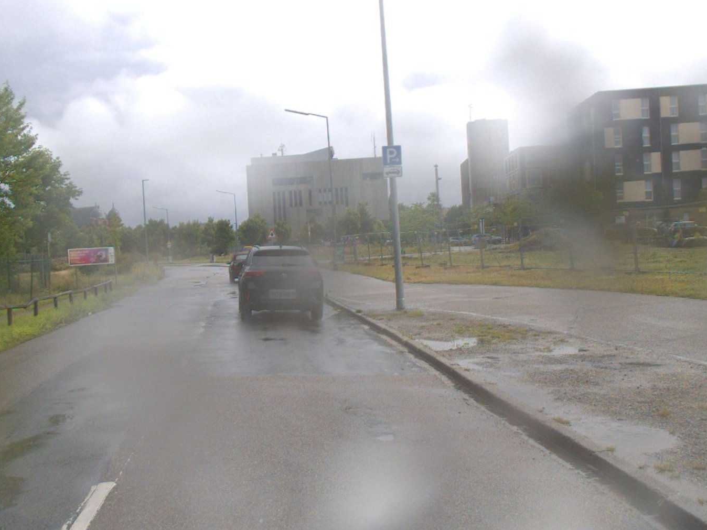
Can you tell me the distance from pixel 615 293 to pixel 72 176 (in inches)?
1288

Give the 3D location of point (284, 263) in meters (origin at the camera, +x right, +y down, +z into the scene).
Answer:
(-1.40, -0.02, 17.17)

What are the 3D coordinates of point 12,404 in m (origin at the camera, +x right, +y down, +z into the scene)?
(-3.44, 1.34, 8.39)

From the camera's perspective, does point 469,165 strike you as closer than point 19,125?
Yes

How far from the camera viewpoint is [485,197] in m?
18.4

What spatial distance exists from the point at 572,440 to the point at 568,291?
490 inches

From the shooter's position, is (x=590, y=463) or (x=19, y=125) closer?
(x=590, y=463)

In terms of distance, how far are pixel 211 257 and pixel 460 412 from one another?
9.93 m

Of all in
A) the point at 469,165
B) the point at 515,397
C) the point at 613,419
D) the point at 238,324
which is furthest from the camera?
the point at 469,165

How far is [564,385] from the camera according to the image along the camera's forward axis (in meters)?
8.61

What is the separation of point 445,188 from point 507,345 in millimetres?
7523

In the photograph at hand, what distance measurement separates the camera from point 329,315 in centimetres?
1718

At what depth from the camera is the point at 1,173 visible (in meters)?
33.9

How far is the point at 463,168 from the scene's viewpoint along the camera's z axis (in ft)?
60.4

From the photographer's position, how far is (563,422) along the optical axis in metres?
6.91

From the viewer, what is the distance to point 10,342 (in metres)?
14.9

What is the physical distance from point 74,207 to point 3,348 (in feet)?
101

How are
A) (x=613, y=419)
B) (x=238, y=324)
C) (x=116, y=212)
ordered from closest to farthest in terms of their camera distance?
(x=613, y=419), (x=238, y=324), (x=116, y=212)

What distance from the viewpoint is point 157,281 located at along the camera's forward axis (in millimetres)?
50591

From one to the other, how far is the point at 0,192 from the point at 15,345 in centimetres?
2125

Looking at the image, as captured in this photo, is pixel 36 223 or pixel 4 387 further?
pixel 36 223

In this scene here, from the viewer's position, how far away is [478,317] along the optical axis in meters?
14.9

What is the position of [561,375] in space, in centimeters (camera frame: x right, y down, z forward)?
(218, 111, 903)
